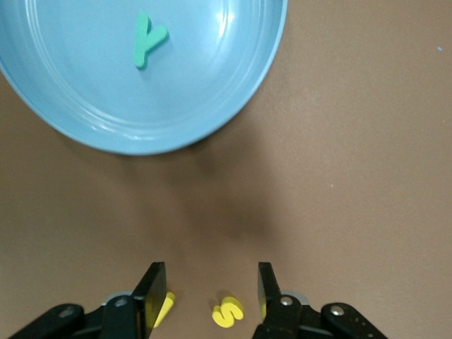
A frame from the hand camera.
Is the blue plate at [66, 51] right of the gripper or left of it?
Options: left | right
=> left
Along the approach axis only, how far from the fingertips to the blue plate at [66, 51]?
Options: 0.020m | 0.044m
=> 0.044m
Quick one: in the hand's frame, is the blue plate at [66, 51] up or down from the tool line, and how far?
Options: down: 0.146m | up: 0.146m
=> up: 0.146m
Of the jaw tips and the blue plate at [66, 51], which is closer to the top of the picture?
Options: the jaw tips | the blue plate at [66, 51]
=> the blue plate at [66, 51]
